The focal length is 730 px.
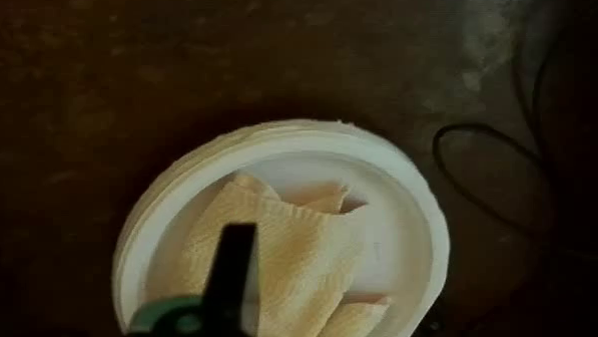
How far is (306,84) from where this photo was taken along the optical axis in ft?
1.72

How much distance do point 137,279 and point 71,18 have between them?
189mm

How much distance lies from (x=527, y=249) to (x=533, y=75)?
0.17 m

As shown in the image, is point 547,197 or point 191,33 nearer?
point 191,33

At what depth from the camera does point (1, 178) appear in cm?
50.3

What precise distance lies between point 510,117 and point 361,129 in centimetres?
12.5

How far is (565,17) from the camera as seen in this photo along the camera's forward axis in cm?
54.7

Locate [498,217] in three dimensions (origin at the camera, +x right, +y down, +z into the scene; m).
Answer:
(0.171, 0.042, 0.624)

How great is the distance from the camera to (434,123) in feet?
1.85

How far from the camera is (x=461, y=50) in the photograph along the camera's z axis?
539 millimetres

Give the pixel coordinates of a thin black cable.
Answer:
(478, 126)

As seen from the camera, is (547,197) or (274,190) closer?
(274,190)

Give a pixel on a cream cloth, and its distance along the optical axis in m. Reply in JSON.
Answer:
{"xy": [287, 255], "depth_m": 0.531}

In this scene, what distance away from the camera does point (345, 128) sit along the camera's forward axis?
1.710ft

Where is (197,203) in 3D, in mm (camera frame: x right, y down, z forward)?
(-72, 24, 525)

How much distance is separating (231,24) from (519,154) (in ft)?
0.87

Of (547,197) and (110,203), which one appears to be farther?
(547,197)

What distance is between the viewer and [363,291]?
23.48 inches

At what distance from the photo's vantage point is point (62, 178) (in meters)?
0.51
